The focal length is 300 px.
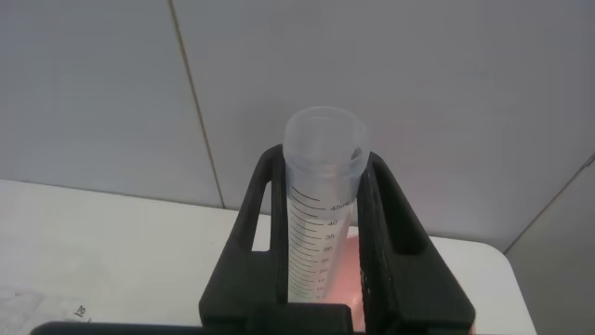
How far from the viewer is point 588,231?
0.357m

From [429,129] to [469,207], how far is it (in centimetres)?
13.4

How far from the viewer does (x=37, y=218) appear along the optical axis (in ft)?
1.413

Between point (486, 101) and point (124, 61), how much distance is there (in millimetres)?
348

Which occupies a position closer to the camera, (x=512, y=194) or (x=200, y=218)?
(x=512, y=194)

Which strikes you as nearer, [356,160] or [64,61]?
[356,160]

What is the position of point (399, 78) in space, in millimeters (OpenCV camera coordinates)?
(93, -82, 268)

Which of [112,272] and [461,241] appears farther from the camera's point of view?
[461,241]

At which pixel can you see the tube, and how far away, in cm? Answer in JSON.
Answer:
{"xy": [321, 214], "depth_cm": 11.8}

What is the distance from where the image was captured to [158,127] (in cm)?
35.4

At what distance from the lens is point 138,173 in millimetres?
419

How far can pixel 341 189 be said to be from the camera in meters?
0.110

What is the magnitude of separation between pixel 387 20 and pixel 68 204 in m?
0.493

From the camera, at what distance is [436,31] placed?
0.237 m

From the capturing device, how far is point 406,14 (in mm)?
232

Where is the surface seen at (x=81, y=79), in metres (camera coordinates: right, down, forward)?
(-0.231, -0.098, 0.322)

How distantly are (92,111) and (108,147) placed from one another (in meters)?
0.057

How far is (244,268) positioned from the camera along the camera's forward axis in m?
0.075
